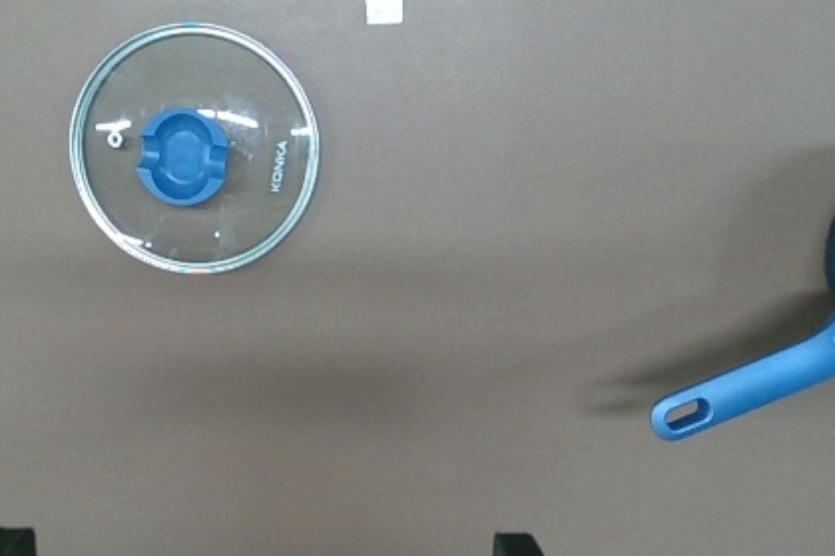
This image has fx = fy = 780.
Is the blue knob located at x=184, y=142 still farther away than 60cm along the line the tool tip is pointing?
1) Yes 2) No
2

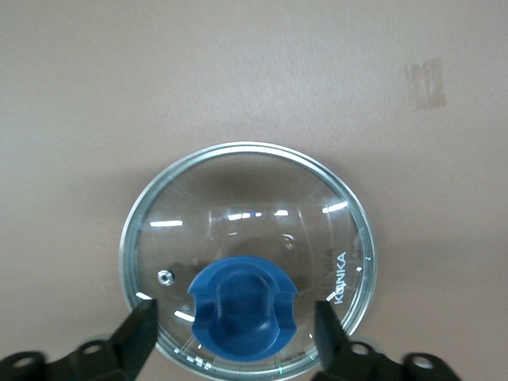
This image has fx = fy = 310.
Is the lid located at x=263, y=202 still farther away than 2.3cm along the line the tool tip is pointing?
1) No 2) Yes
2

